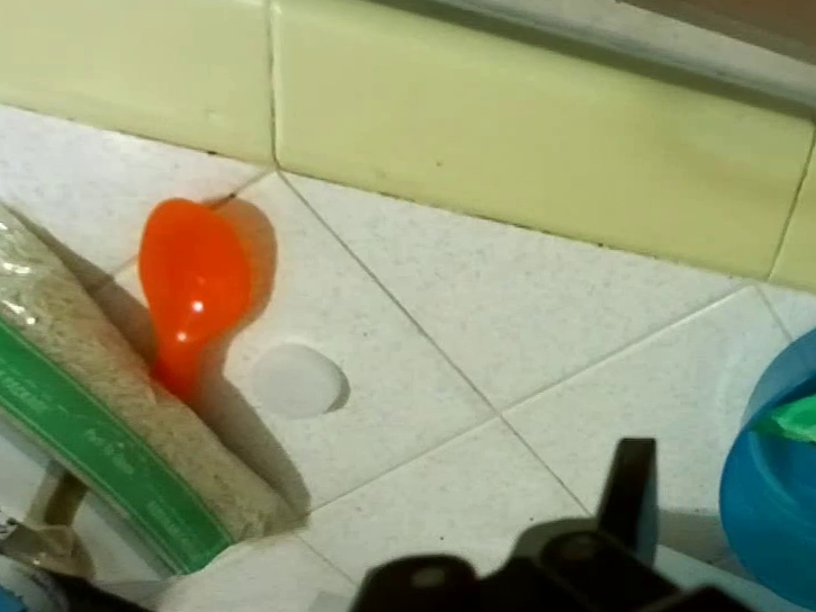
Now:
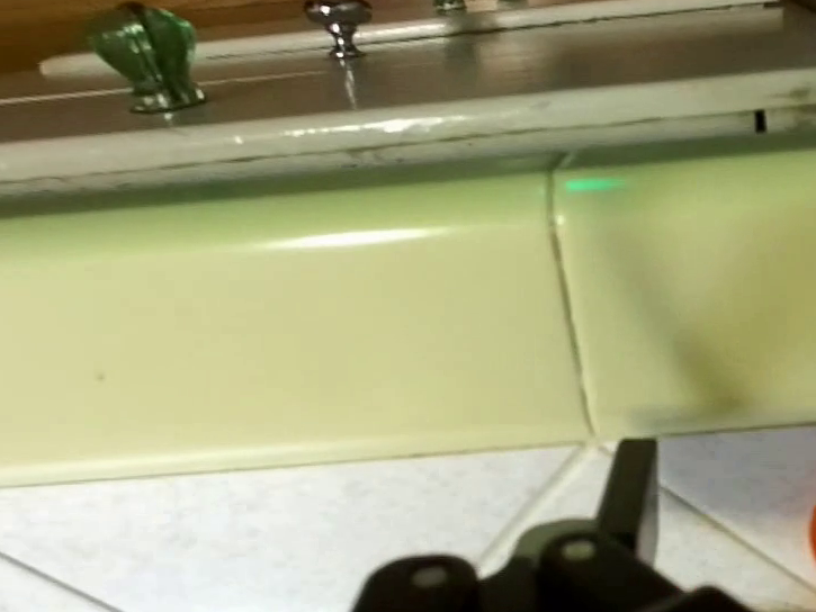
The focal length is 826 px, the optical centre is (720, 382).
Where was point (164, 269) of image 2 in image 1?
out of view
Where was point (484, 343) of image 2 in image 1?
out of view
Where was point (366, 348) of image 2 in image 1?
out of view
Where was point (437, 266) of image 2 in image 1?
out of view
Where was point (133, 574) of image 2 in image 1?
out of view
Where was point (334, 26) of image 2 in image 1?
out of view
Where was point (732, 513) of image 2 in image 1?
out of view
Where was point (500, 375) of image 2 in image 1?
out of view
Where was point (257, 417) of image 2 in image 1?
out of view
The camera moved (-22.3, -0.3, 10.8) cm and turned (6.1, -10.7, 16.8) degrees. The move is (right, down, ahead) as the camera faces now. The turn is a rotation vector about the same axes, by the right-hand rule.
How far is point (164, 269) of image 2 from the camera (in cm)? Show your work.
In image 1: out of view, so can't triangulate
Depth ≈ 15.2 cm
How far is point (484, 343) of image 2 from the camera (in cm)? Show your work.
In image 1: out of view, so can't triangulate
Depth ≈ 15.9 cm
